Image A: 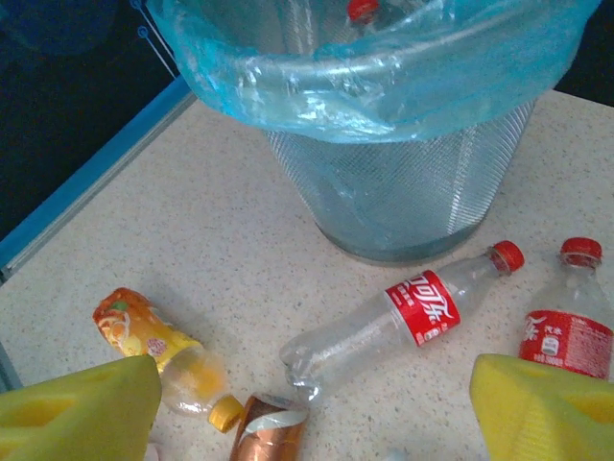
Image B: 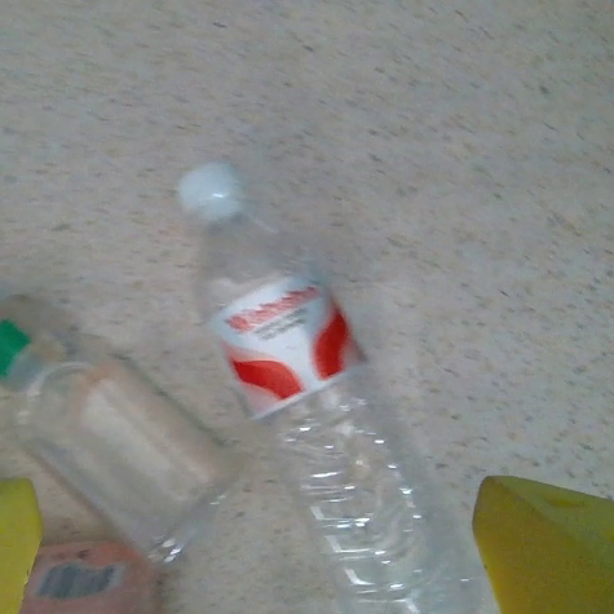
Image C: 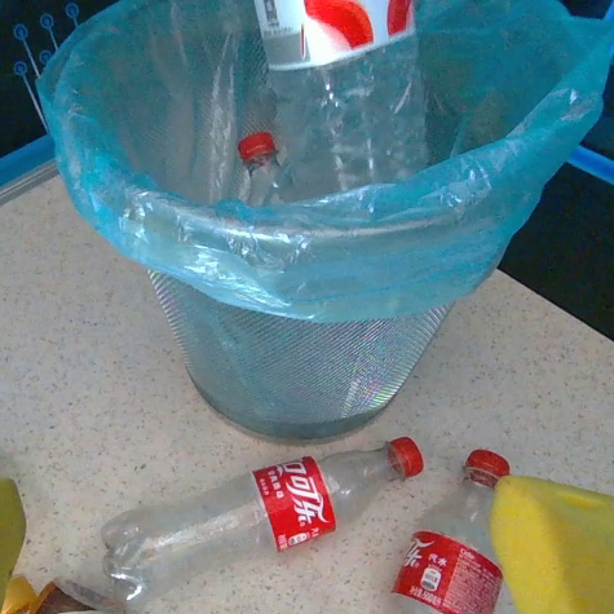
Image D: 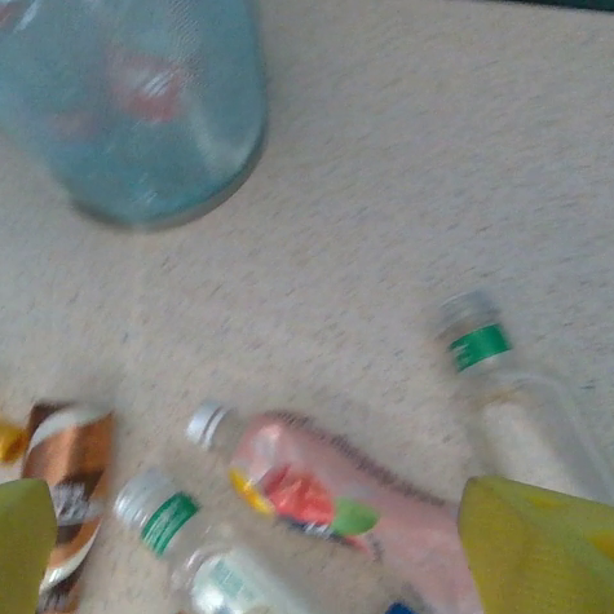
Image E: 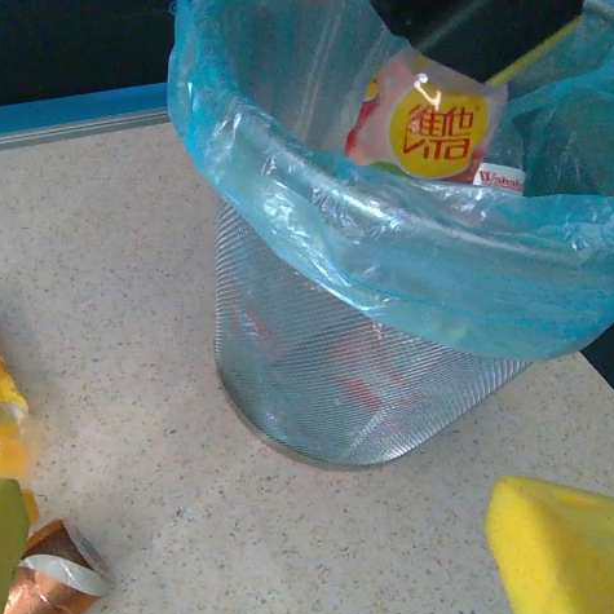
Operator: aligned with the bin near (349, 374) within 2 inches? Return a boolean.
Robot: false
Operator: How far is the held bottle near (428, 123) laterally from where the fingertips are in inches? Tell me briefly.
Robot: Something like 3.0 inches right.
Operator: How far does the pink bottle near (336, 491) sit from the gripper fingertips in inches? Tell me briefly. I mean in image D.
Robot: Something like 8.0 inches.
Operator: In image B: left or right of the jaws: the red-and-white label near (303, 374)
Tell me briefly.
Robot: Confirmed: right.
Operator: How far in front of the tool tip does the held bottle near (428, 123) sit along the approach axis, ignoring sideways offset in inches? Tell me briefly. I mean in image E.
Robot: 6.5 inches ahead.
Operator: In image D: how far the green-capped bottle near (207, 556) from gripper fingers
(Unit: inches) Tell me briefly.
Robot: Estimated at 8.9 inches.
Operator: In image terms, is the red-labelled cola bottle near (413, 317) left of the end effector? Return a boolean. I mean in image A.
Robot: false
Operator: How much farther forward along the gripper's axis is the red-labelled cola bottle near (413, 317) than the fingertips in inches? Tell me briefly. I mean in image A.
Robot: Estimated 7.5 inches.
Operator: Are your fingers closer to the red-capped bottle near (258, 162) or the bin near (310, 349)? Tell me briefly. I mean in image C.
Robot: The bin is nearest.
